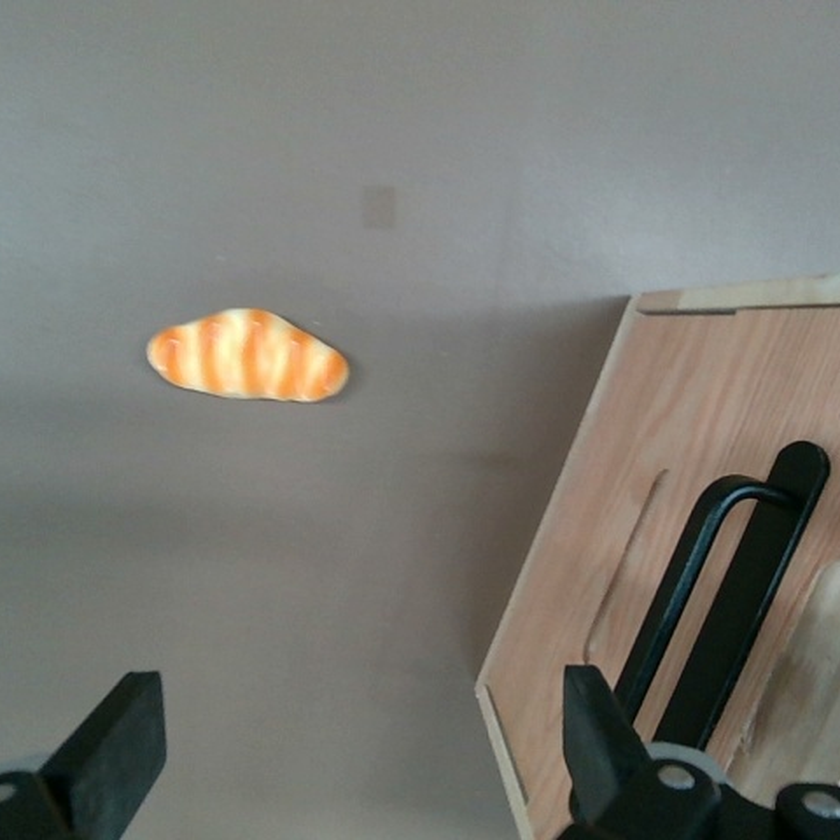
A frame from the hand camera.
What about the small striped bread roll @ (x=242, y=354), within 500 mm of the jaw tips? yes
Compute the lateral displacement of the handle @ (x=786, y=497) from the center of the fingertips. right 16.0 cm
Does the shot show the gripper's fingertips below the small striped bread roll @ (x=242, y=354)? yes
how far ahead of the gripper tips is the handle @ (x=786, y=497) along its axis 10.1 cm
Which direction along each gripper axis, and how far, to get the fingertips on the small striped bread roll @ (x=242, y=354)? left 9.9 cm, up 5.3 cm, forward 31.0 cm
